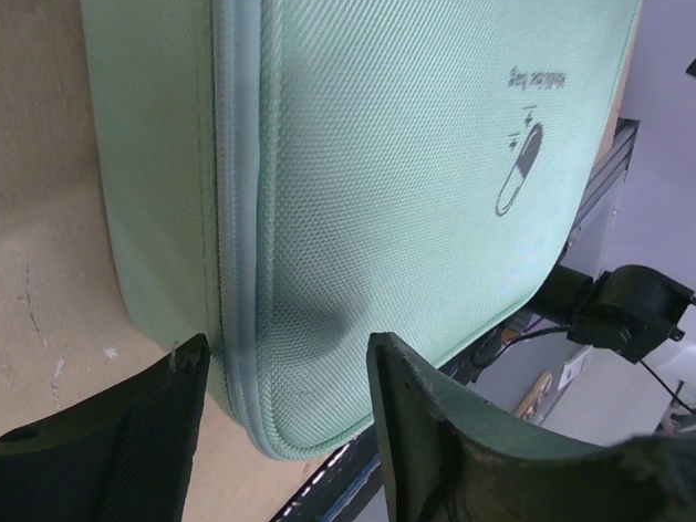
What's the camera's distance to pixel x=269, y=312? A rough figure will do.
Roughly 0.13 meters from the viewpoint.
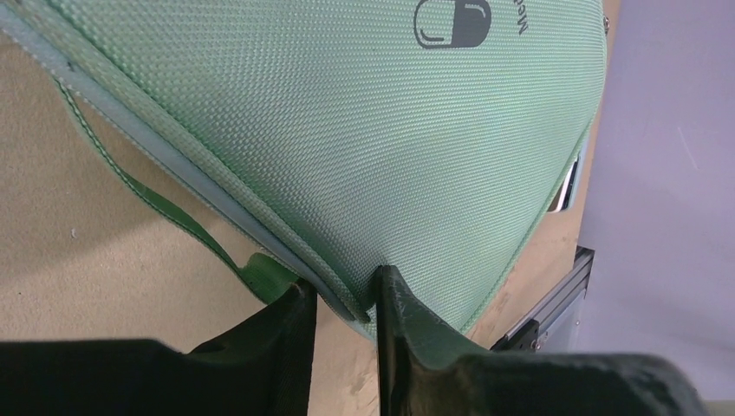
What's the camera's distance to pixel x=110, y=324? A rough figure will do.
Roughly 0.17 meters from the viewpoint.
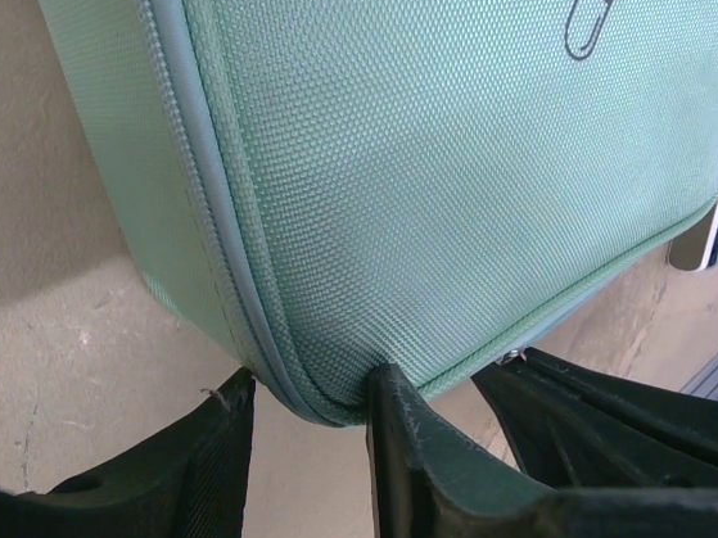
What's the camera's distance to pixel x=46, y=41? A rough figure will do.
Roughly 0.16 meters from the viewpoint.
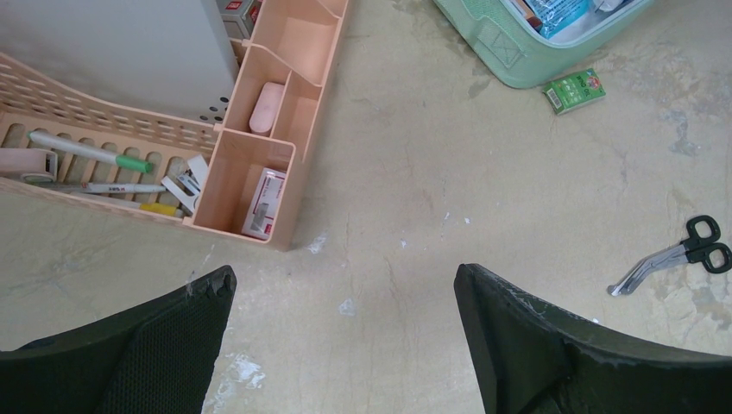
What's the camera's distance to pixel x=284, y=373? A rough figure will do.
Roughly 0.35 meters from the viewpoint.
